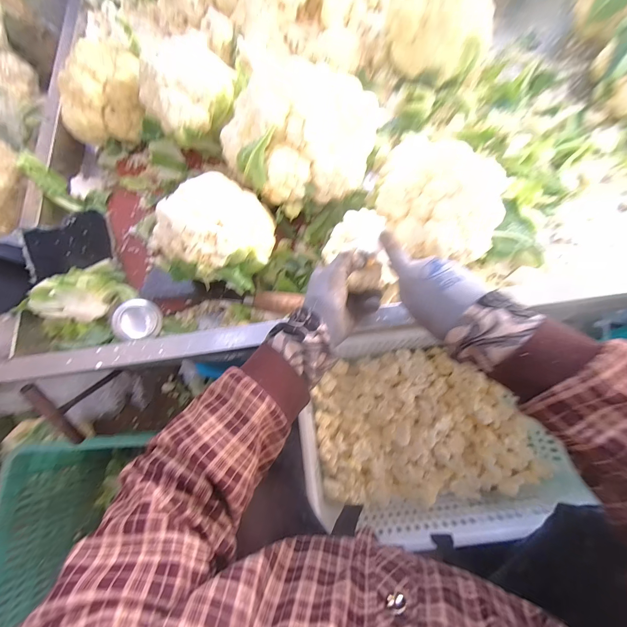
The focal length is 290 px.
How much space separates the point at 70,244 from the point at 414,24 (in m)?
0.683

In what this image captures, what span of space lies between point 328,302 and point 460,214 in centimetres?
22.3

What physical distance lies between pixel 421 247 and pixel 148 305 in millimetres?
423

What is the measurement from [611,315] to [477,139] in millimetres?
553

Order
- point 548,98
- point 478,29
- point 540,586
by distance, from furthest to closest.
point 548,98 → point 478,29 → point 540,586

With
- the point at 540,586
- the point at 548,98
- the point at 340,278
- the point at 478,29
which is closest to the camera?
the point at 340,278

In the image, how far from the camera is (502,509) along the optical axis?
21.41 inches

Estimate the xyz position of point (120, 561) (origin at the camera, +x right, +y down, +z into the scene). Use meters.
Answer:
(-0.135, 0.174, 0.204)

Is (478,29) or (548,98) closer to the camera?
(478,29)

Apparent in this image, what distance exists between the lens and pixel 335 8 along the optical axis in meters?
0.590

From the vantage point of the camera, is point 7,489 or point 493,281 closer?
point 493,281

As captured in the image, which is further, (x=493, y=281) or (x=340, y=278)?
(x=493, y=281)

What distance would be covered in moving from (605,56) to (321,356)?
81.0cm

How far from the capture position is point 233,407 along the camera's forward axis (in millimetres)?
272

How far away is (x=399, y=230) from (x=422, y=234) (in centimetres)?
3.3

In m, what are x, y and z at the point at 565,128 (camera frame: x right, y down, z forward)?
(0.491, -0.361, 0.569)

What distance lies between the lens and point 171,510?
0.786 ft

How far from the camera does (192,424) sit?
26.7cm

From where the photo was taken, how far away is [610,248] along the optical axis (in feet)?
1.617

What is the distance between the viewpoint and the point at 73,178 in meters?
0.525

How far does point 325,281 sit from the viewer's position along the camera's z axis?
31.3 cm

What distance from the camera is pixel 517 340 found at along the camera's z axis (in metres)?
0.241

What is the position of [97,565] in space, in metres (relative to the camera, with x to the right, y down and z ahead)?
(-0.149, 0.174, 0.201)
